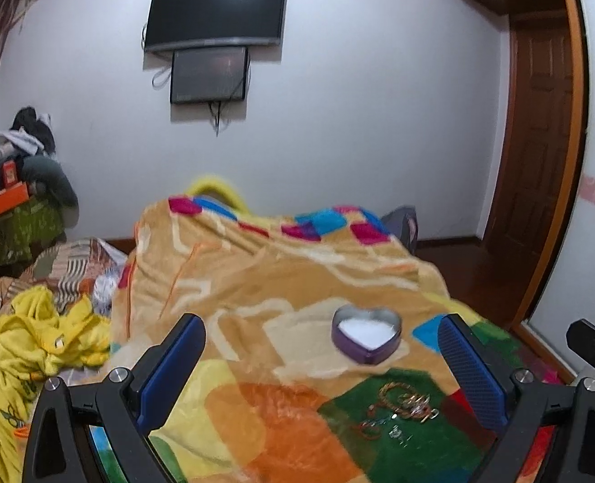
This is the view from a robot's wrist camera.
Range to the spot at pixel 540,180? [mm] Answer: 1307 mm
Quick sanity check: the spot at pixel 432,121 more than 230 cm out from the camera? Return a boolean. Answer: false
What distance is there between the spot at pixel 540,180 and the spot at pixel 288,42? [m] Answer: 1.816 m
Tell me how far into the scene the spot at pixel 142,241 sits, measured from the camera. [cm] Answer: 68.4 cm
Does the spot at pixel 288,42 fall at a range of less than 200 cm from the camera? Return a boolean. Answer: true
